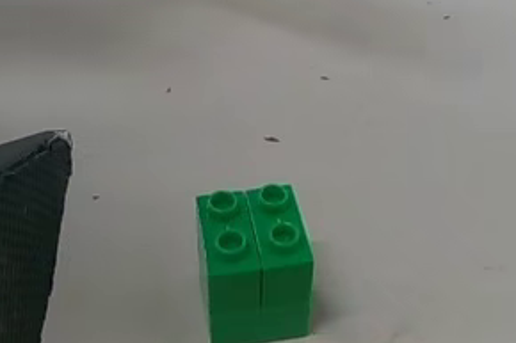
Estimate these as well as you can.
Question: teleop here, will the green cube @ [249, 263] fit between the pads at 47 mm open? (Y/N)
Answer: Y

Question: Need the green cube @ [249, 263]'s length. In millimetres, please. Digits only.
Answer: 46

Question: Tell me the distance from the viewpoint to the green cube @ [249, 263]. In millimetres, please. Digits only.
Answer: 188

